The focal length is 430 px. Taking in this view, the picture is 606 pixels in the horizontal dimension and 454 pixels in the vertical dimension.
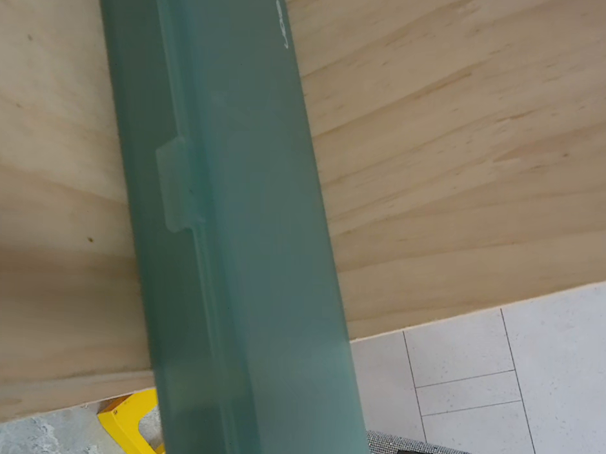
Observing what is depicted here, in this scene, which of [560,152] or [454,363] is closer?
[560,152]

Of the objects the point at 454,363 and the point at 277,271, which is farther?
the point at 454,363

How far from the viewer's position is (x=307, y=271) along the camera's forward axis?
129 mm

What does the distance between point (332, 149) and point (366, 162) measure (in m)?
0.014

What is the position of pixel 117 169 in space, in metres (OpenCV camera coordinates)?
(-0.041, -0.011, 0.100)

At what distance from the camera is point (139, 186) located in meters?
0.099

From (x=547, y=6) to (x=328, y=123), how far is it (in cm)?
7.0

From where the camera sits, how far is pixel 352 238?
5.77 inches

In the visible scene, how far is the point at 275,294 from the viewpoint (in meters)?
0.109

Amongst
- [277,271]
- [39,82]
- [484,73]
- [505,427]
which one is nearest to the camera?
[39,82]

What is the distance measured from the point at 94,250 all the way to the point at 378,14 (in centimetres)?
11.7

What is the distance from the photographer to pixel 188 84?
0.100 metres

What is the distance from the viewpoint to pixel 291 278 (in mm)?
119

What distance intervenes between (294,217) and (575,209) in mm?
79

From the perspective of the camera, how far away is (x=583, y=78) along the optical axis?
0.125 meters

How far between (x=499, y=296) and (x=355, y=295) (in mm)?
45

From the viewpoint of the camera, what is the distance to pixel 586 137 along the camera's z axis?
122 mm

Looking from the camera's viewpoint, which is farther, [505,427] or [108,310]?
[505,427]

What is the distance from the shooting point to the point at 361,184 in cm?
14.8

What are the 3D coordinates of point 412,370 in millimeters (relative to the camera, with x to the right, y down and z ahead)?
(151, 188, 571)

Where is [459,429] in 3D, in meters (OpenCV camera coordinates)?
(0.209, 0.253, 0.535)

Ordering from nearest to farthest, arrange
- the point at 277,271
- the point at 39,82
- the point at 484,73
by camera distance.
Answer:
the point at 39,82, the point at 277,271, the point at 484,73

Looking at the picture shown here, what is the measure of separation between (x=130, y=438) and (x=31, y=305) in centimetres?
29.1
